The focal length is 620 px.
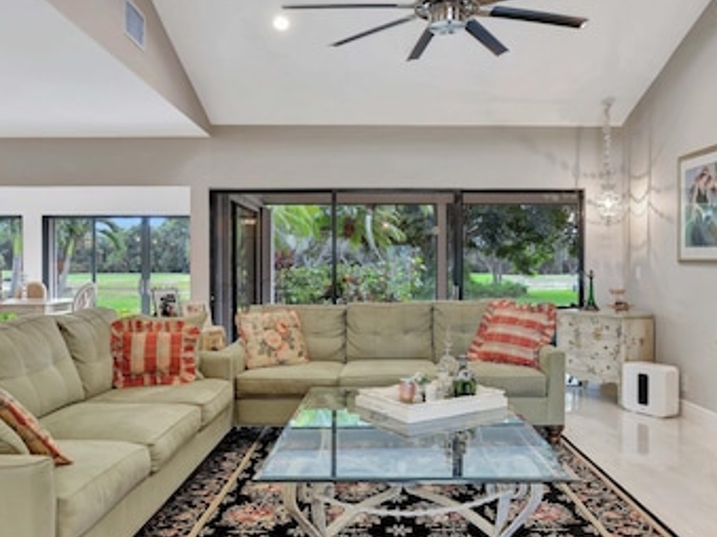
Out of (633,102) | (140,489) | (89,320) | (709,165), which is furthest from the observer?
(633,102)

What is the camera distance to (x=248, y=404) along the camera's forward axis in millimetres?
4184

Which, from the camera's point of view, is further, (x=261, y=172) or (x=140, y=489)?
(x=261, y=172)

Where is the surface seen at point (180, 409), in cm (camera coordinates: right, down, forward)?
(-90, 72, 316)

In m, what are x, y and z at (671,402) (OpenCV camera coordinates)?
(2.45, 1.05, 4.71)

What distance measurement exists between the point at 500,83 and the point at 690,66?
1.50 meters

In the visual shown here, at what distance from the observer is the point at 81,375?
135 inches

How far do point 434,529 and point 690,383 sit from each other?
2.98 meters

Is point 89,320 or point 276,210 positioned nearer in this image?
point 89,320

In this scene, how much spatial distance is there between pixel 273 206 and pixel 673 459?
4.38 metres

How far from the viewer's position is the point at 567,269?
6296mm

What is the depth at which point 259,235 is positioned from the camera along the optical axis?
6.64m

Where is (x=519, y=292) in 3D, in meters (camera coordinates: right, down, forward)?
(1.68, 0.26, 6.37)

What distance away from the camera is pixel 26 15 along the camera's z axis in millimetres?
3307

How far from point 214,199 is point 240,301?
1.14 meters

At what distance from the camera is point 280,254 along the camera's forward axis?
6.64 meters

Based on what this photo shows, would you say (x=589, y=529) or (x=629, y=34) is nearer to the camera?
(x=589, y=529)

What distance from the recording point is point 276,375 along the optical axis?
4242 mm

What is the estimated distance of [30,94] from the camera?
4.73 meters

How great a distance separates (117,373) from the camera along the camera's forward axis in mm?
3731

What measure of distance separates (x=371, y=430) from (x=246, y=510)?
769 millimetres

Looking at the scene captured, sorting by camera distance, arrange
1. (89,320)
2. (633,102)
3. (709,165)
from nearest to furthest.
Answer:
(89,320)
(709,165)
(633,102)

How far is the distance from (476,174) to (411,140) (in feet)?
2.44
